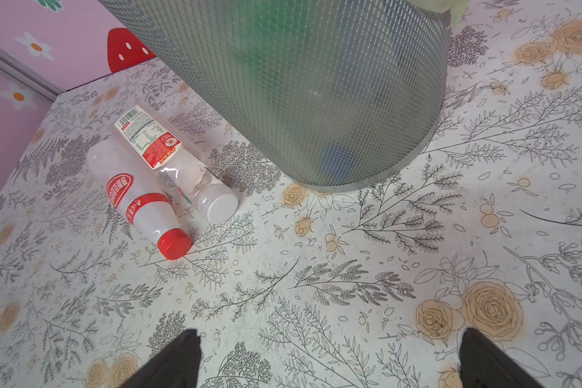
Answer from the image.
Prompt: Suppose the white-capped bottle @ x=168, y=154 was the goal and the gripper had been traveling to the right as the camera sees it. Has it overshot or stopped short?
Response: overshot

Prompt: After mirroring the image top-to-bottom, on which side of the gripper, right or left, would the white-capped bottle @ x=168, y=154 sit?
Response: left

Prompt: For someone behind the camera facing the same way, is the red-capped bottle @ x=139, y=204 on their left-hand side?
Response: yes

